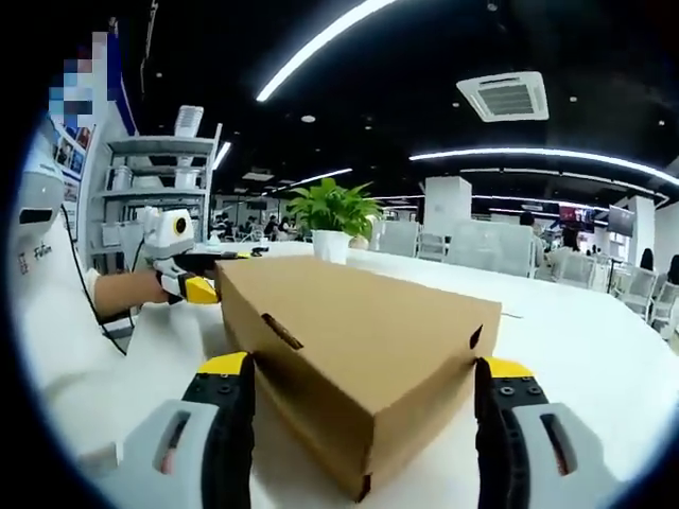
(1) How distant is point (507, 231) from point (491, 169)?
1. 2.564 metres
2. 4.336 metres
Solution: 2
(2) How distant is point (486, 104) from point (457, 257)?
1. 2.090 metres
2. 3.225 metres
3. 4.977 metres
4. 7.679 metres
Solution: 1
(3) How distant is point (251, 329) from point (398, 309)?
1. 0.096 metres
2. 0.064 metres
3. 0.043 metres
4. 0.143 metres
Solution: 1
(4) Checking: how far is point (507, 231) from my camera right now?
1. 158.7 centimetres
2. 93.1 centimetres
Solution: 2
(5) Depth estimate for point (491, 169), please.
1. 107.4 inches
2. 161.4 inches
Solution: 2
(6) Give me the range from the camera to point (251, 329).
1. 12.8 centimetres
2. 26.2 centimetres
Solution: 1
